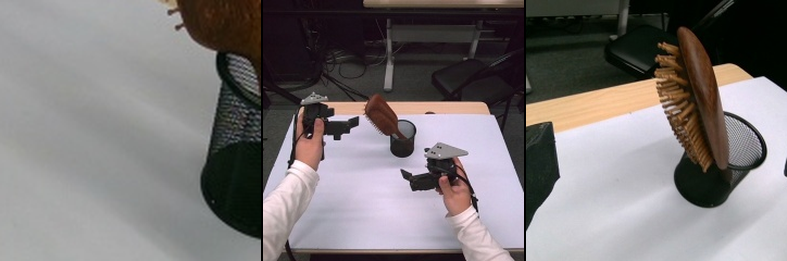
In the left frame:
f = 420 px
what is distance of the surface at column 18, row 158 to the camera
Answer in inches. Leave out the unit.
12.0
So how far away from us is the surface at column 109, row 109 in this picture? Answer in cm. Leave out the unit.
34.8
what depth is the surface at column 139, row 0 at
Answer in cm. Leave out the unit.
49.6
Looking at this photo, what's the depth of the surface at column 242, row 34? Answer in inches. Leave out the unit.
8.6
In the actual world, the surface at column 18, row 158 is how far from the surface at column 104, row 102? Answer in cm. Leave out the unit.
8.9
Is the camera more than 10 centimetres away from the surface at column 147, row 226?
yes
